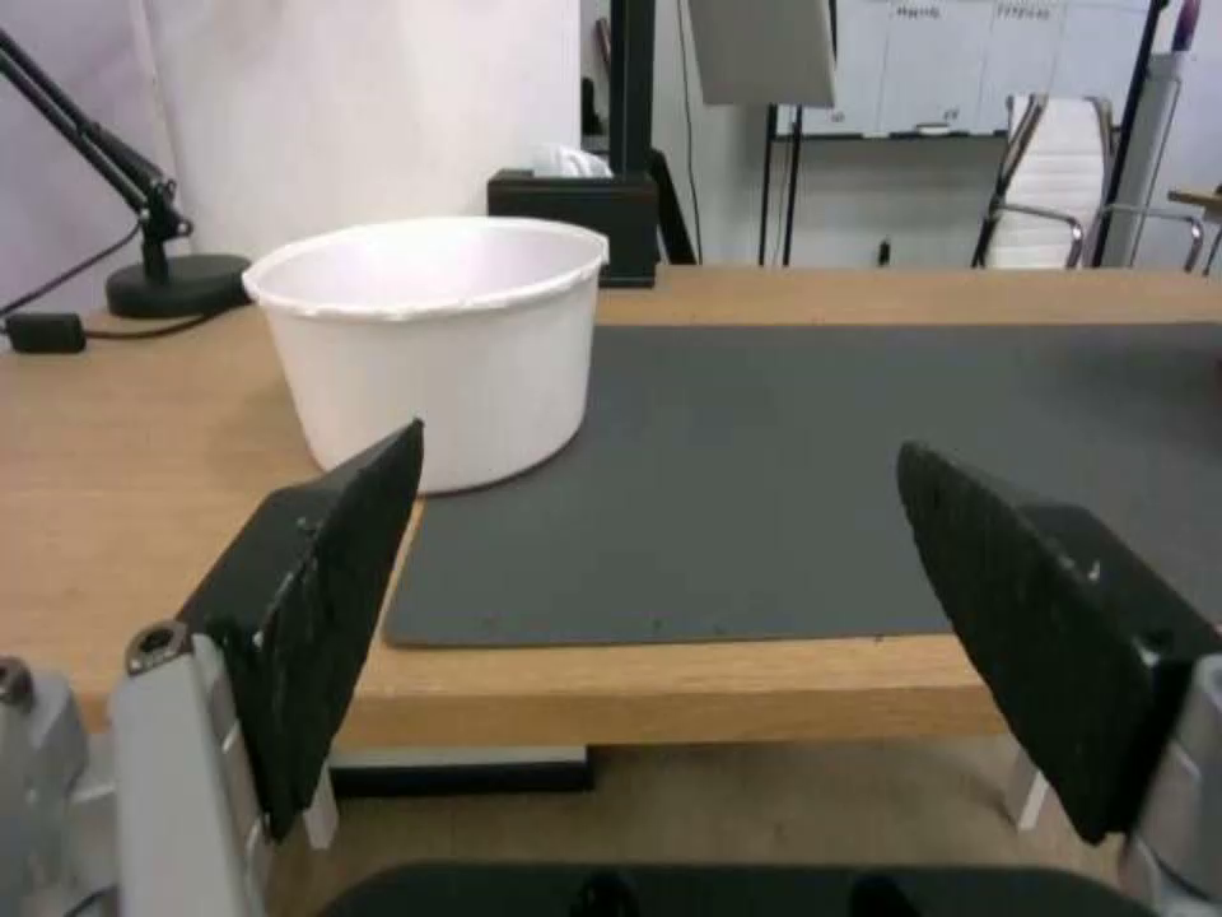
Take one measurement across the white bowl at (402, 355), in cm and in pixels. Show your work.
Physical span ≈ 17.9 cm
Endpoints: (279, 355), (588, 355)
Span in the image = 588 - 279 = 309 px
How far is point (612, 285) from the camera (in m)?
0.756
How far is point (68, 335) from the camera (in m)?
0.549
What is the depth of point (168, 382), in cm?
50.5
